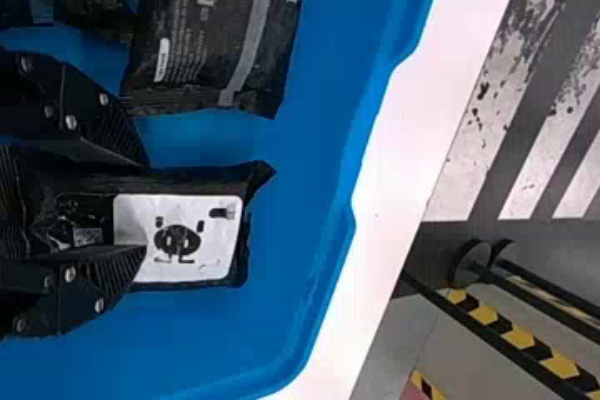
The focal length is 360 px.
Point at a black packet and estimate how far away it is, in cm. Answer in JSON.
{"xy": [212, 45], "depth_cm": 15.6}
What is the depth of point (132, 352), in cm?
20.2
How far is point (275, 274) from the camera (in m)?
0.221
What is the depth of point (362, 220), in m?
0.313
